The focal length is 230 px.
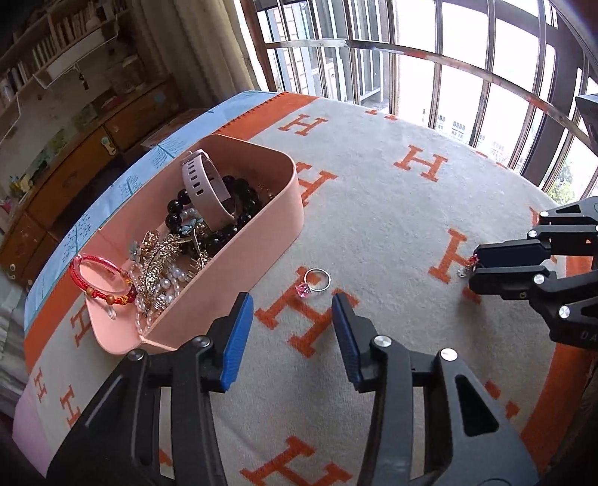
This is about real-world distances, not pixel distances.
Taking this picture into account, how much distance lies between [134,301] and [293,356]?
0.13m

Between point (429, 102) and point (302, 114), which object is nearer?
point (302, 114)

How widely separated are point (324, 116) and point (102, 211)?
0.35m

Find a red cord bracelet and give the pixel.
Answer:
[100, 278]

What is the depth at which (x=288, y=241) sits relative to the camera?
0.16 m

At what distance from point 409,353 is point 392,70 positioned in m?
0.62

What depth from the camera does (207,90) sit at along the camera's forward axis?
0.67 meters

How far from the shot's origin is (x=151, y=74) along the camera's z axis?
2.665ft

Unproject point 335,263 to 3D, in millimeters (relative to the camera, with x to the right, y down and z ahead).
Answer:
(28, 19, 150)

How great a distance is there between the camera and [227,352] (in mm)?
73

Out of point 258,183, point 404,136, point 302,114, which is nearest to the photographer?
point 258,183

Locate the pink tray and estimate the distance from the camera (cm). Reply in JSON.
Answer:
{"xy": [242, 269], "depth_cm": 13.1}

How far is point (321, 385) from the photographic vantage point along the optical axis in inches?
4.19

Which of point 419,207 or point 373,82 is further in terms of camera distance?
point 373,82

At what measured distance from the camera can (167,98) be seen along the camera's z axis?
73.7cm

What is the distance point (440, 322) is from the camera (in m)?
0.11

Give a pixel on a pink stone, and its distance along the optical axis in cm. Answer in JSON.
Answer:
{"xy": [315, 281], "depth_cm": 14.5}

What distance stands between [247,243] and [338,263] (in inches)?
2.43

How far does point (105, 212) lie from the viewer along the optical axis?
0.26 metres

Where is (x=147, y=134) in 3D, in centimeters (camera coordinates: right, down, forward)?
(-60.8, -42.1, 75.8)
